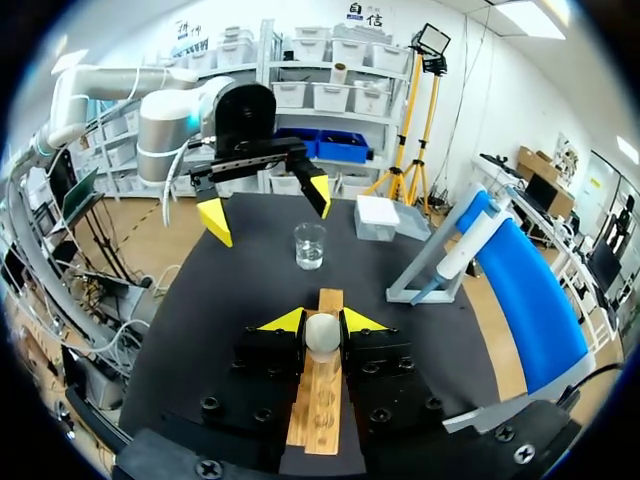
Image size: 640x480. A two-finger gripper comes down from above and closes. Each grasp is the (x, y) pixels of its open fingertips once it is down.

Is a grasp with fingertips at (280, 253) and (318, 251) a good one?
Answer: No

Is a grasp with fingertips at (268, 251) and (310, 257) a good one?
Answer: No

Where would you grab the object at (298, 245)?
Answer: [[289, 242], [329, 244]]

